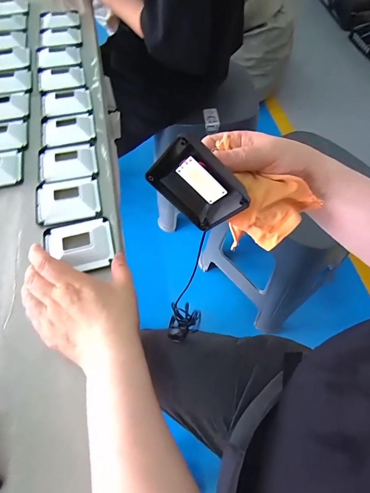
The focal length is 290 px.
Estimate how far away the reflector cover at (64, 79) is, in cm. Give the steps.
Opposite edges: (38, 81), (84, 76)
True span ≈ 7.8 cm
Span in pixels = √((84 − 38)² + (81 − 76)²) = 46 px
Depth = focal length × true span ÷ span in pixels = 290 × 7.8 ÷ 46 = 49.2 cm
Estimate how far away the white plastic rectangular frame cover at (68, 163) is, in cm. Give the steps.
Opposite edges: (39, 167), (96, 158)
True span ≈ 8.0 cm
Span in pixels = √((96 − 39)² + (167 − 158)²) = 58 px
Depth = focal length × true span ÷ span in pixels = 290 × 8.0 ÷ 58 = 40.0 cm
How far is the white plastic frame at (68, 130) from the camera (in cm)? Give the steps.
Opposite edges: (42, 134), (94, 127)
True span ≈ 7.8 cm
Span in pixels = √((94 − 42)² + (134 − 127)²) = 52 px
Depth = focal length × true span ÷ span in pixels = 290 × 7.8 ÷ 52 = 43.5 cm
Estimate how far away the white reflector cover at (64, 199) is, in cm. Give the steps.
Opposite edges: (36, 207), (99, 198)
True span ≈ 8.1 cm
Span in pixels = √((99 − 36)² + (207 − 198)²) = 64 px
Depth = focal length × true span ÷ span in pixels = 290 × 8.1 ÷ 64 = 36.7 cm
